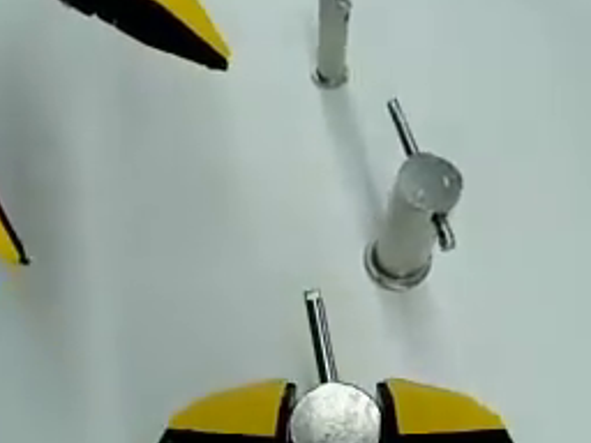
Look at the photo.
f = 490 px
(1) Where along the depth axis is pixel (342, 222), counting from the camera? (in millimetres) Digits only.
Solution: 202
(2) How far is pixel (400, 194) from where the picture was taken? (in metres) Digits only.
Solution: 0.137
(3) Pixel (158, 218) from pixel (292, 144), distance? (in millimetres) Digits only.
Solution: 68
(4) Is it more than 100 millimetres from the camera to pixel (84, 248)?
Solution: yep
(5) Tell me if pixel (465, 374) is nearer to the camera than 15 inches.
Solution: yep
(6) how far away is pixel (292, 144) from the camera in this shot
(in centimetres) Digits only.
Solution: 21.9
